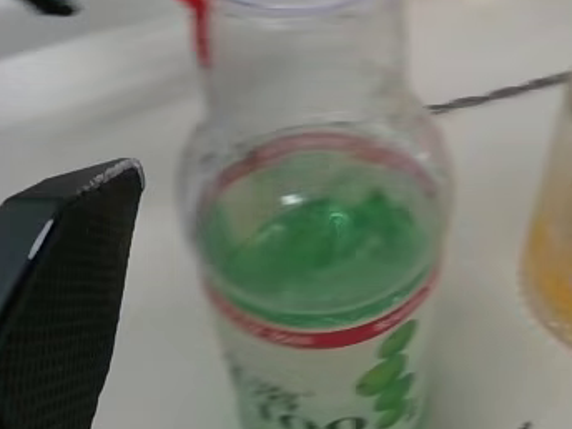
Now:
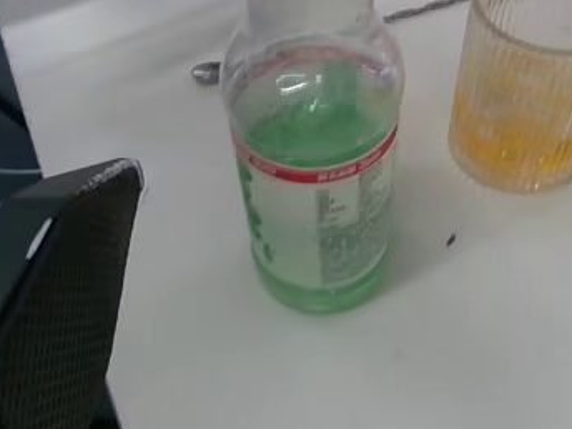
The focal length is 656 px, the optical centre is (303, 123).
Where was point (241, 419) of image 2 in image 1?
out of view
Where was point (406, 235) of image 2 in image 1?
[462, 418]
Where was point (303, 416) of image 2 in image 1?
out of view
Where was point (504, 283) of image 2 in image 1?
out of view
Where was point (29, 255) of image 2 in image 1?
on the gripper
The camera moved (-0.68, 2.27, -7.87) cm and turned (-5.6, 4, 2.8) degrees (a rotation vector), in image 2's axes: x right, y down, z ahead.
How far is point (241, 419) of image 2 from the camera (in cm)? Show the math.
Same point in image 1: out of view, so can't triangulate
Estimated depth ≈ 25.5 cm
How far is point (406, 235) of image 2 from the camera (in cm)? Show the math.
Same point in image 1: (462, 418)
Lens distortion: small
Without the rotation = (462, 418) rotated by (5.6, -4, -2.8) degrees = (421, 334)
Shift in y = 334 - 235 = 99 px
Pixels from centre = 334 - 123 = 211 px
Depth = (focal length × move down - pixels from centre × move ahead) / shift = (656 × 2.27 - 211 × (-7.87)) / 99 = (1489.12 - (-1660.57)) / 99 = 3149.69 / 99 = 31.8 cm
